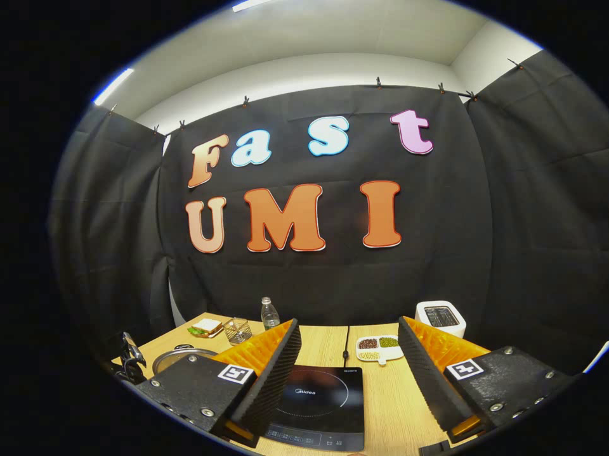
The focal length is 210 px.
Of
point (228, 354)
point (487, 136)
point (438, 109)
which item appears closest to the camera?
point (228, 354)

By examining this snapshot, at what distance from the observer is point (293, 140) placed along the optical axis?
2.882 feet

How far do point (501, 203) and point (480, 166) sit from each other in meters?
0.232

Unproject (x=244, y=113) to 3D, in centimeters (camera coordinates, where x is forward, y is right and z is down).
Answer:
(94.6, -37.8, -72.5)

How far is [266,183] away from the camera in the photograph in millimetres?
900

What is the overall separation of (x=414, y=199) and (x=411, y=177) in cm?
11.0

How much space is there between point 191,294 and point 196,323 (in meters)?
0.235

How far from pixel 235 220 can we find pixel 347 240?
0.532 meters

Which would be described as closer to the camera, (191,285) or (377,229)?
(377,229)

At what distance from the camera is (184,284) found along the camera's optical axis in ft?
2.946

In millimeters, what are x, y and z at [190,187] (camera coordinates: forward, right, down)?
(996, -655, -253)

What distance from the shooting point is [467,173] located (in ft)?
2.207

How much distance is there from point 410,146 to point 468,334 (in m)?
1.105

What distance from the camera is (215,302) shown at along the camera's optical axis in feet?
3.183

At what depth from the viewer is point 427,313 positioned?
0.462 meters

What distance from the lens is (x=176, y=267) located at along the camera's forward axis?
88.8cm

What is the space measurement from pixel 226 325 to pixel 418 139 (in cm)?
120.5

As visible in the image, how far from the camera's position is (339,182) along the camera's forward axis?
0.825m

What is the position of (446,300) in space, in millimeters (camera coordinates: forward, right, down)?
(696, 630, 382)

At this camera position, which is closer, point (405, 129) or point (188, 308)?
point (405, 129)

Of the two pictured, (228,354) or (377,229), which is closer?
(228,354)

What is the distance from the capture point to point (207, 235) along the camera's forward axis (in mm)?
962

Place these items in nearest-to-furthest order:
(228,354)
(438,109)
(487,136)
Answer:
(228,354)
(487,136)
(438,109)
